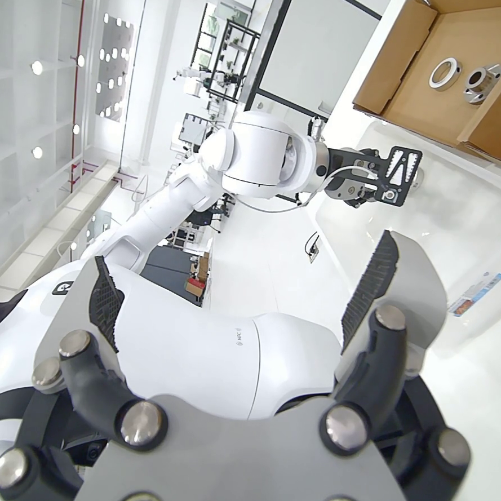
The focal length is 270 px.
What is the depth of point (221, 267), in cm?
486.2
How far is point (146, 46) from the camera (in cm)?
587.4
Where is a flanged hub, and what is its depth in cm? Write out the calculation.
Location: (480, 83)
Edge pixels: (467, 101), (492, 64)
Size in pixels = √((492 - 467)² + (101 - 64)²) = 45 px
Real size ≈ 5.4 cm
Distance from the camera = focal length × real size / size in pixels = 270 × 5.4 / 45 = 32.4 cm
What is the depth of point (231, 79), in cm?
371.9
